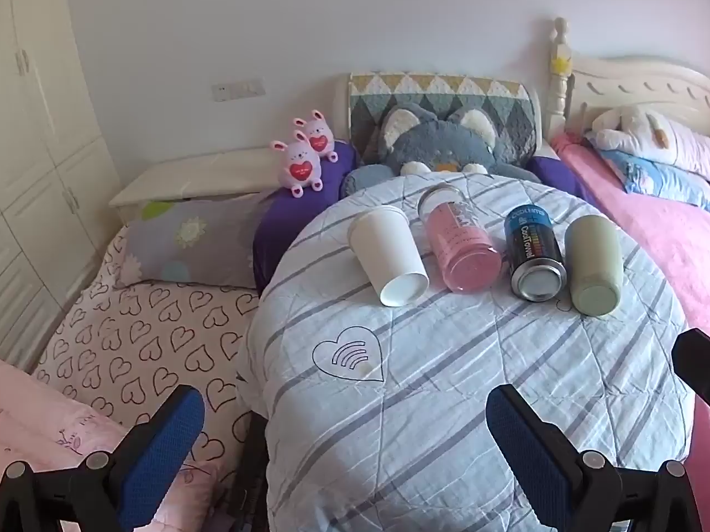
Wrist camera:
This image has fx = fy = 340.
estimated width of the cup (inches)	2.3
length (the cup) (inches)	4.2
